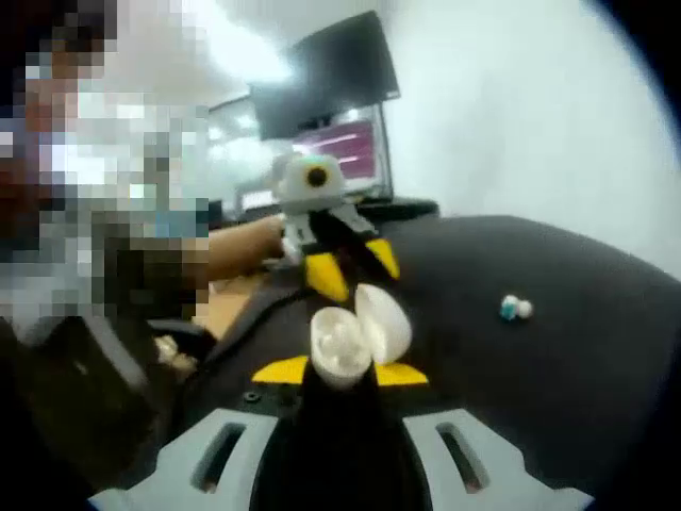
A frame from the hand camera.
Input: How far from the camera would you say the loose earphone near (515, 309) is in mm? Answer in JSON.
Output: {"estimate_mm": 137}
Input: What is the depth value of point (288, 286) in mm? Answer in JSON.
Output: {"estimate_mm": 276}
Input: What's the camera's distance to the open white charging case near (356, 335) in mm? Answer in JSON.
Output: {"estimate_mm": 109}
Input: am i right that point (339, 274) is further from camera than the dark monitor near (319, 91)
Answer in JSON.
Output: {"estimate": false}
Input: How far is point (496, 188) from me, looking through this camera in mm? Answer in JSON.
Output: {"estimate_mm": 676}
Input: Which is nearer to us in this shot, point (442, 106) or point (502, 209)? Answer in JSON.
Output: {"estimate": "point (502, 209)"}
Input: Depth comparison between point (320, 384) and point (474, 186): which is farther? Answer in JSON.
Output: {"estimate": "point (474, 186)"}
